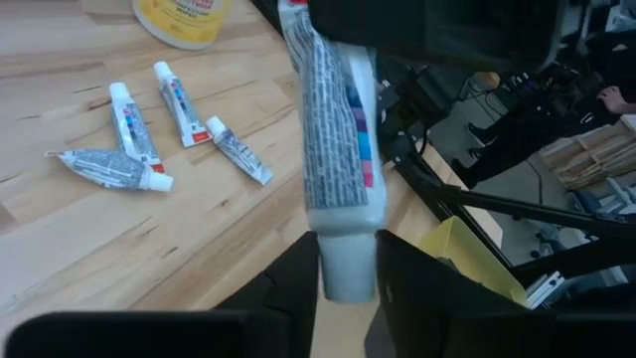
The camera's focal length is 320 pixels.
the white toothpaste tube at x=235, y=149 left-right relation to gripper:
left
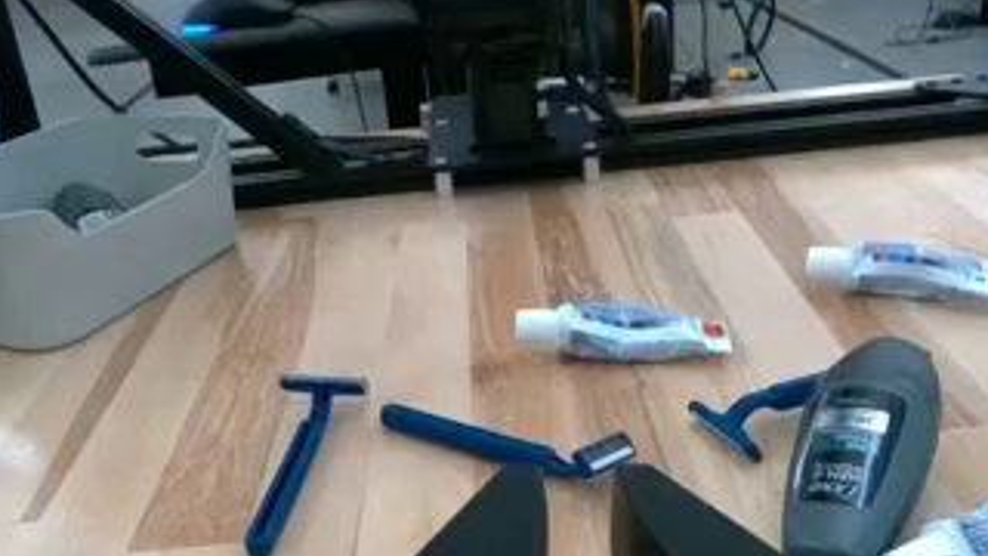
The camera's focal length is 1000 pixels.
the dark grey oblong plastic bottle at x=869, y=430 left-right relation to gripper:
right
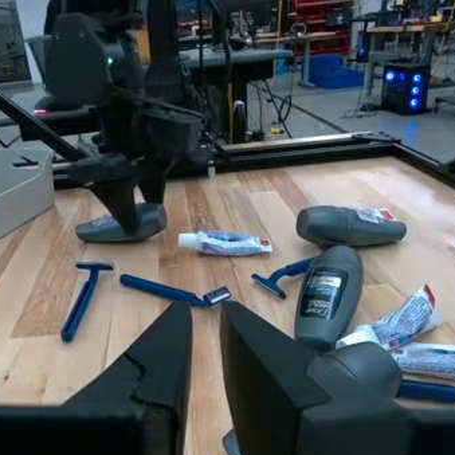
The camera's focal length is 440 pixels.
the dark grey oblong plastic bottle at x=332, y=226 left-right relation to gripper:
right
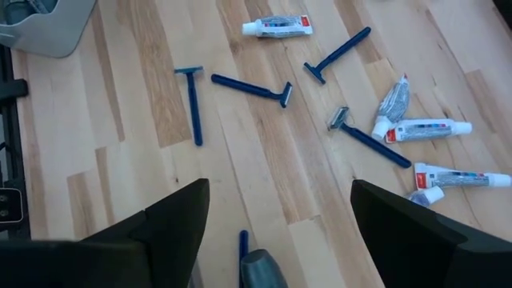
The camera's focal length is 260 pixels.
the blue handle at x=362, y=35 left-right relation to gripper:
right
